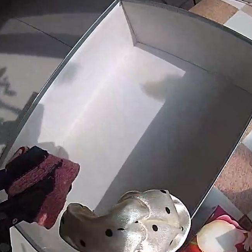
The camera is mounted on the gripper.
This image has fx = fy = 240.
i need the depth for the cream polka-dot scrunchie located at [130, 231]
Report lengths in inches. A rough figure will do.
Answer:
4 inches
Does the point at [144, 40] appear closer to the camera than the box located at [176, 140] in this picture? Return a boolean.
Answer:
False
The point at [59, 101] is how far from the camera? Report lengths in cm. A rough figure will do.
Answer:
29 centimetres
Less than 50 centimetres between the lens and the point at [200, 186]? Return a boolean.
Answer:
True
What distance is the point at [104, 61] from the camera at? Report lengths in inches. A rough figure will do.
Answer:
13 inches
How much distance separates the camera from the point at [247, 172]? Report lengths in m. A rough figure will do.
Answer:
0.26 metres
